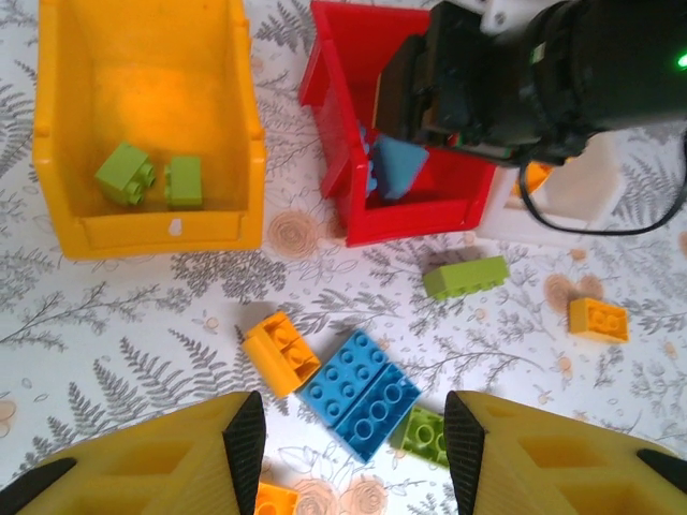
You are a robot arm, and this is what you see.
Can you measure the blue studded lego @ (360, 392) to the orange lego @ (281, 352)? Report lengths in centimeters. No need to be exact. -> Best guess: 6 cm.
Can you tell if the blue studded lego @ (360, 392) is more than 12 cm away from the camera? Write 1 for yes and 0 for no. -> 1
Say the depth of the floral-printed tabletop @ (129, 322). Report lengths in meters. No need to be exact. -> Around 0.27 m.
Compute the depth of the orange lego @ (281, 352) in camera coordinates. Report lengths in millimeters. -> Around 280 mm.
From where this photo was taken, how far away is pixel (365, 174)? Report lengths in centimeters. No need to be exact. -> Somewhere near 28 cm.
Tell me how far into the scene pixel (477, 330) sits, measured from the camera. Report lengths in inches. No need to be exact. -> 14 in from the camera.
